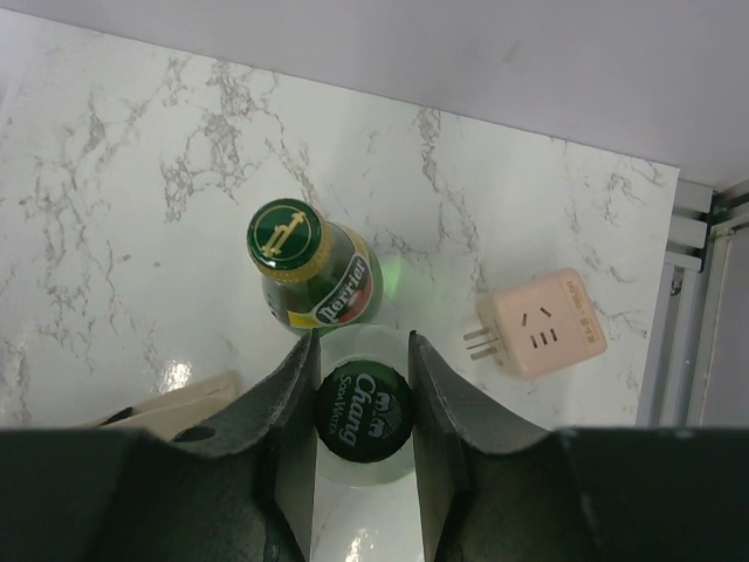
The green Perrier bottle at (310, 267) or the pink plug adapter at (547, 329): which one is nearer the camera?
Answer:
green Perrier bottle
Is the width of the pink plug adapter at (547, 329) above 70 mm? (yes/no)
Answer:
no
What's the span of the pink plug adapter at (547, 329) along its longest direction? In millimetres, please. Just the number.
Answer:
89
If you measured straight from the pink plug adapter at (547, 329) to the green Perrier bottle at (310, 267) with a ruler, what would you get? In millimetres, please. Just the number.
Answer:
176
